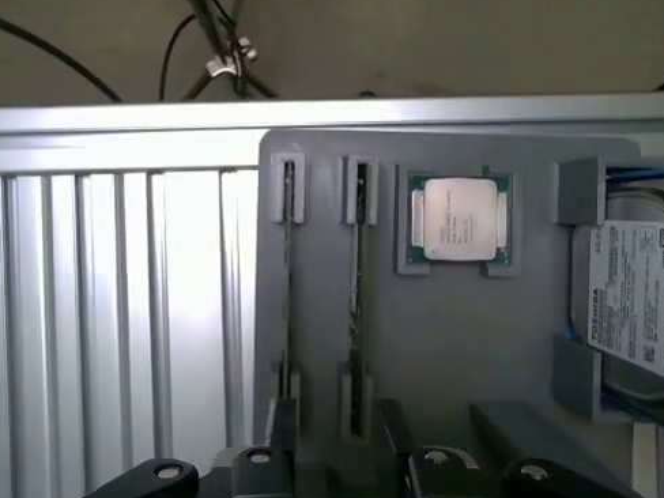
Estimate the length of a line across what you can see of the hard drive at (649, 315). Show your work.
Actual size ≈ 10.3 cm
Endpoints: (649, 174), (649, 417)
Apparent size = 417 - 174 = 243 px
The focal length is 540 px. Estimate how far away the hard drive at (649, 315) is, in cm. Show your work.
Depth = focal length · actual size / apparent size = 540 · 10.3 / 243 = 22.9 cm
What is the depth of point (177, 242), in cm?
29.6
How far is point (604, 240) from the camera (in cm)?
25.2
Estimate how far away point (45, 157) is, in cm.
29.2
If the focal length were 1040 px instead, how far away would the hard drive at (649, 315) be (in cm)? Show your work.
Depth = focal length · actual size / apparent size = 1040 · 10.3 / 243 = 44.1 cm
